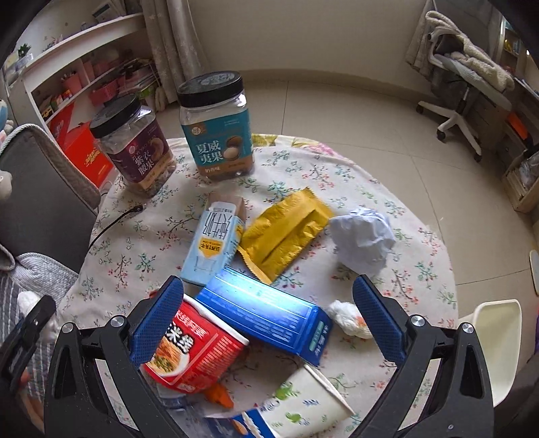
Would a person carrying the crumpled paper ball over to the red noodle cup have to move it toward the right or the left side of the photo? Answer in JSON.
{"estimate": "left"}
Which way in the image, up or down, should the robot move the light blue milk carton seen at (216, 243) to put it at the blue box seen at (266, 313)? Answer in JSON.
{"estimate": "down"}
From the viewpoint of the camera, is the red noodle cup to the right or left of the small tissue? Answer in JSON.
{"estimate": "left"}
Compared with 20 cm, is the yellow wrapper wider? Answer in JSON.
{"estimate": false}
